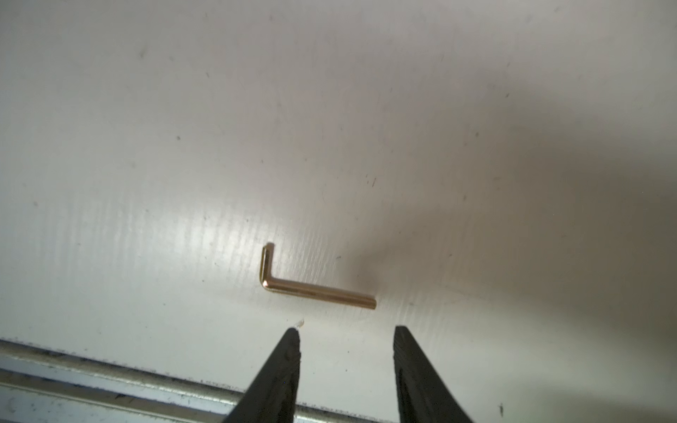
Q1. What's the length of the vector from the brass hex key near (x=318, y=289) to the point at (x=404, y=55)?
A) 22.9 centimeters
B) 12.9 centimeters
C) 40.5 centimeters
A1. B) 12.9 centimeters

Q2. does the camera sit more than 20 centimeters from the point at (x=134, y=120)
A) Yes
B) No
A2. B) No

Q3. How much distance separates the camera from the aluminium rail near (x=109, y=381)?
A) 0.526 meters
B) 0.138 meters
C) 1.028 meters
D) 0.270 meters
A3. B) 0.138 meters

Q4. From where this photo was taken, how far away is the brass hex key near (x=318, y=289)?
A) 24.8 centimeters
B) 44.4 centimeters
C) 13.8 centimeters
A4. C) 13.8 centimeters

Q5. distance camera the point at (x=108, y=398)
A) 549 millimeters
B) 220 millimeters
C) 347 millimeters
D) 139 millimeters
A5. D) 139 millimeters

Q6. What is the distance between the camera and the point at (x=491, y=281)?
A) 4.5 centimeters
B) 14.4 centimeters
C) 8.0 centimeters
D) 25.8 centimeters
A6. B) 14.4 centimeters

